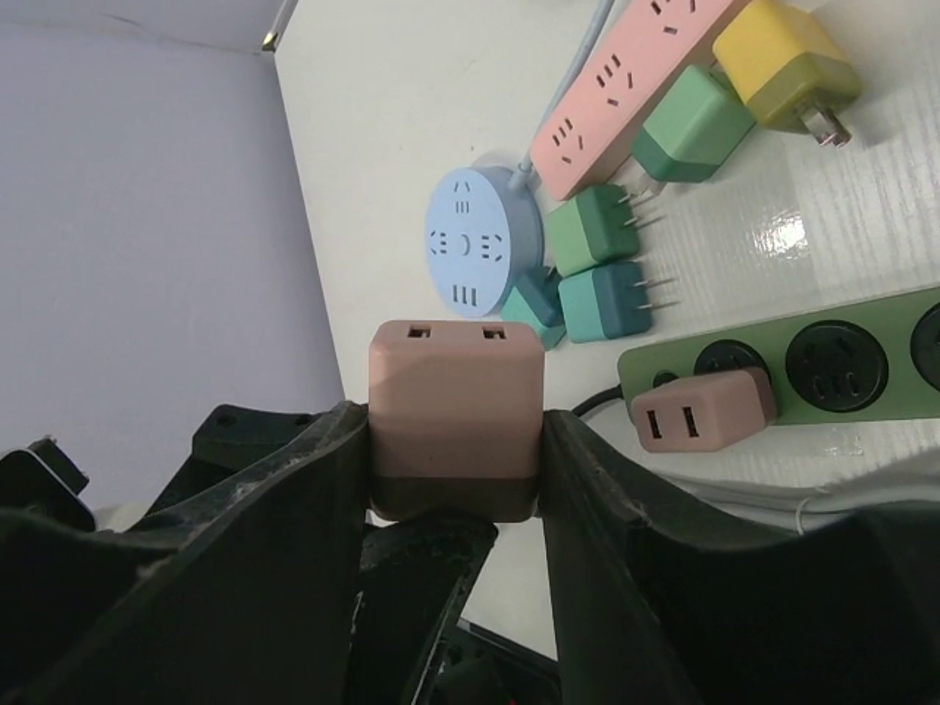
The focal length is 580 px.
I need the width of the pink adapter plug located at <456, 385>. I need it in centimeters. No need to be exact.
=> 4 centimetres.
What's the camera's distance to the yellow plug located at <795, 80>?
Options: 35 centimetres | 21 centimetres
=> 21 centimetres
Need to know the nearer one: the green power strip or the pink adapter plug located at <456, 385>.
Options: the green power strip | the pink adapter plug
=> the pink adapter plug
